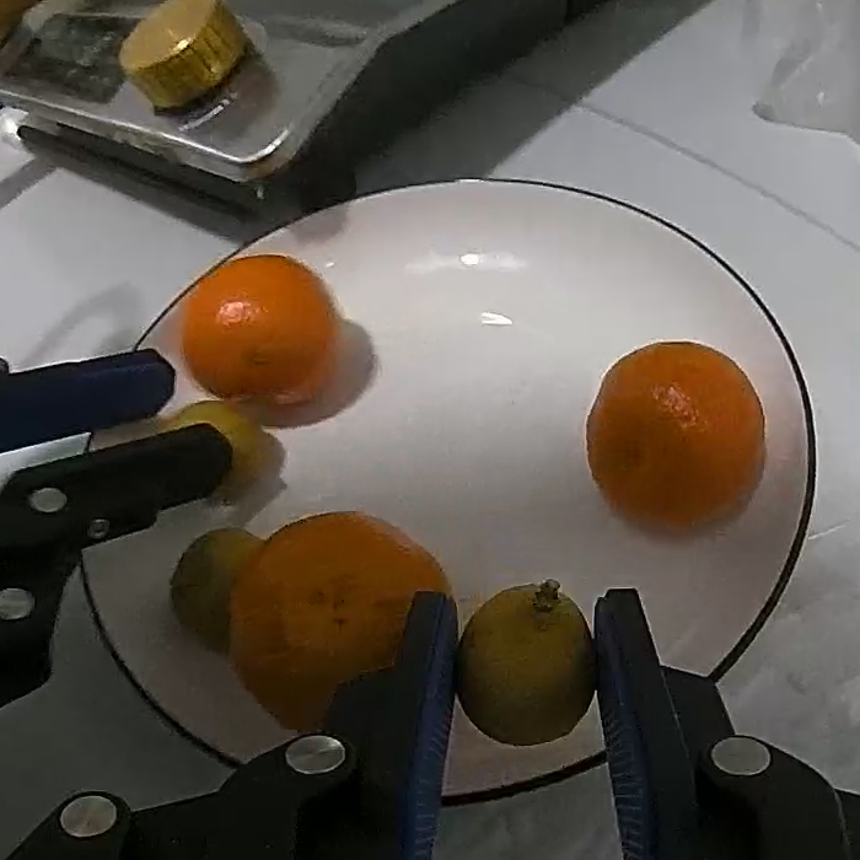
Please compute the straight-line distance between the orange seen at (672, 422) and the brownish-yellow round fruit seen at (522, 649). Report lengths in centimeters.
Around 6.1 centimetres.
Is the orange seen at (672, 422) small enough across to fit a 2 centimetres opening?
No.
Which is the more faraway one, the brownish-yellow round fruit seen at (522, 649) or the round white plate seen at (488, 305)?
The round white plate.
